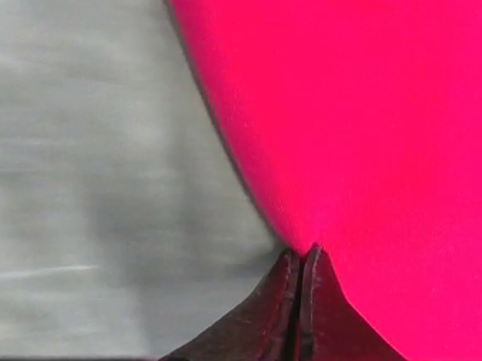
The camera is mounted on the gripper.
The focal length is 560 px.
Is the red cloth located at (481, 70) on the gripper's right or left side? Right.
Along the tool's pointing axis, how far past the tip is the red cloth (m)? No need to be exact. About 0.04 metres.
